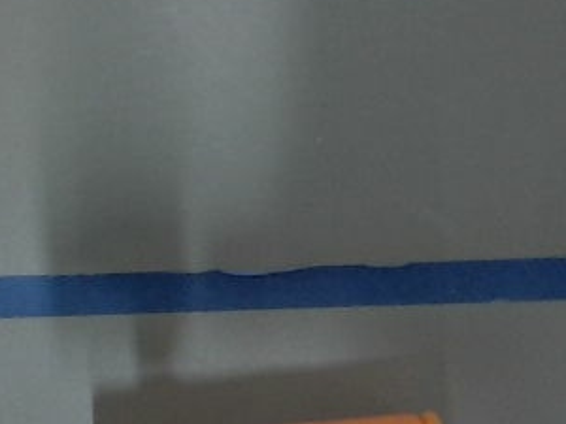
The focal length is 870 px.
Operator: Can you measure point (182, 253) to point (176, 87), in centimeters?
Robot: 3.9
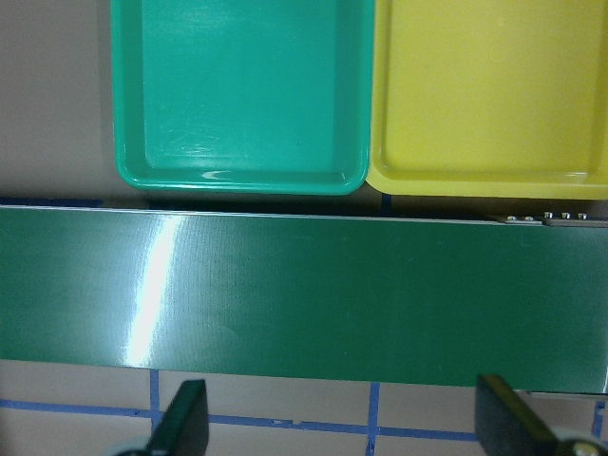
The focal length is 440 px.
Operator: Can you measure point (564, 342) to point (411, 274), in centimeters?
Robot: 14.9
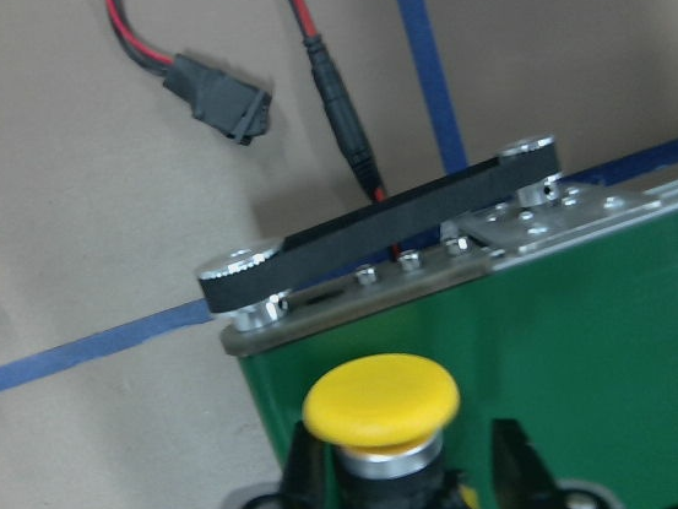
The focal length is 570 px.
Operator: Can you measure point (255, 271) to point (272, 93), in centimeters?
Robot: 8.8
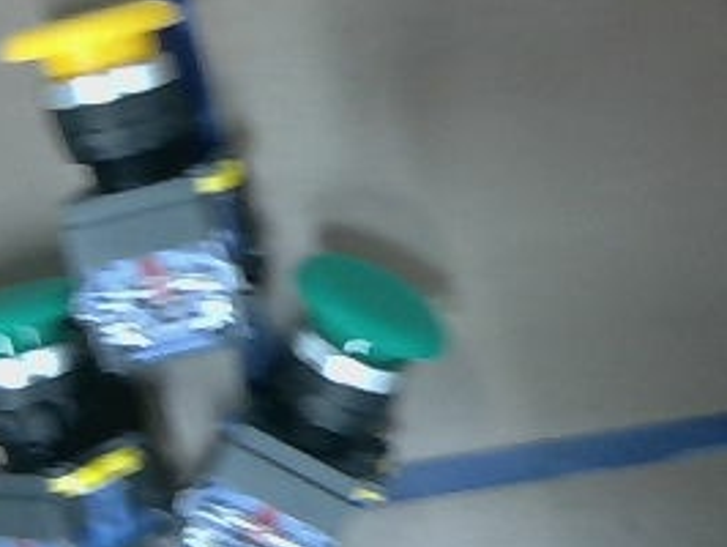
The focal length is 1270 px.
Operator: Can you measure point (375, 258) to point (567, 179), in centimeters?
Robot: 5.1
